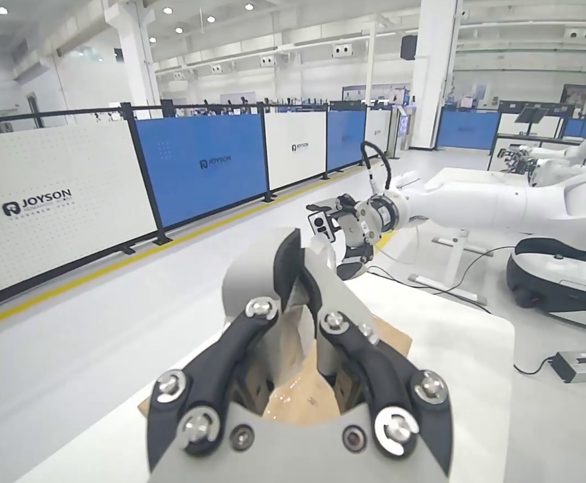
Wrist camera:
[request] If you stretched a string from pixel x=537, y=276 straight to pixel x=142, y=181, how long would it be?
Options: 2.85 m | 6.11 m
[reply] 2.85 m
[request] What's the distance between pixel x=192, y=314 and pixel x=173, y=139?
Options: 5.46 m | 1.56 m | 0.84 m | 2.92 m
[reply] 1.56 m
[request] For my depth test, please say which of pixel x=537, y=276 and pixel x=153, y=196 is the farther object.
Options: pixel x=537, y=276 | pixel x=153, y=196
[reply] pixel x=153, y=196
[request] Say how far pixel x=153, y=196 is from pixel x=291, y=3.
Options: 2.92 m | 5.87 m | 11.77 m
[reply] 5.87 m
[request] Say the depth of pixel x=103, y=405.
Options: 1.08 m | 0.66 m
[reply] 1.08 m
